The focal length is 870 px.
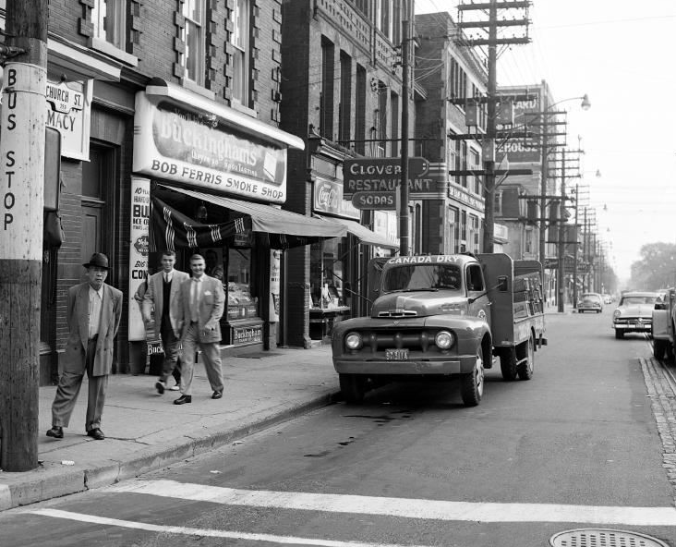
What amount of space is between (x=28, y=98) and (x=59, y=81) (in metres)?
5.41

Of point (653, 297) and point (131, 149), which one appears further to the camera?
point (653, 297)

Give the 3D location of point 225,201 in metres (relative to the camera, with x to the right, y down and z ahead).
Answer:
(-2.04, -1.30, 15.73)

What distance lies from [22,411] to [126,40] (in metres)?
8.55

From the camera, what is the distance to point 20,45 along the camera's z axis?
7.01m

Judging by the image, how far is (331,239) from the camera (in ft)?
78.7

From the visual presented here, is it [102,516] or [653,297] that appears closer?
[102,516]

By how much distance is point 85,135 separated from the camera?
12668 millimetres

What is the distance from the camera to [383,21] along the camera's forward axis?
28.8 metres

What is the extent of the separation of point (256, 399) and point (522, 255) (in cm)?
6114

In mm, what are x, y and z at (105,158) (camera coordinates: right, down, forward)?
(-3765, -1864, 13944)

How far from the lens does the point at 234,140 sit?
1745 centimetres

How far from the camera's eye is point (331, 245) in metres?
24.2

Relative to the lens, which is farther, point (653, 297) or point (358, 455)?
point (653, 297)

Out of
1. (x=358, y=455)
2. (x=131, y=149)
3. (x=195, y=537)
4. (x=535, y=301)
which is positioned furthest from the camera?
(x=535, y=301)

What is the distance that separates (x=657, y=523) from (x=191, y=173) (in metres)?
11.3

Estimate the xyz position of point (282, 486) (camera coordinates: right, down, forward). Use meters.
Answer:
(-0.46, 1.75, 7.16)

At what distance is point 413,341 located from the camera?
1172cm

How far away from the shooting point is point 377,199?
22.6 metres

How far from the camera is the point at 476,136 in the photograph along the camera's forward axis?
33013 millimetres

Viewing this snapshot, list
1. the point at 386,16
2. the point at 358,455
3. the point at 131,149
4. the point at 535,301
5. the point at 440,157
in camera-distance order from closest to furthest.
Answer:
the point at 358,455 < the point at 131,149 < the point at 535,301 < the point at 386,16 < the point at 440,157

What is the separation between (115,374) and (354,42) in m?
14.5

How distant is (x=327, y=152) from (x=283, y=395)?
11.4 m
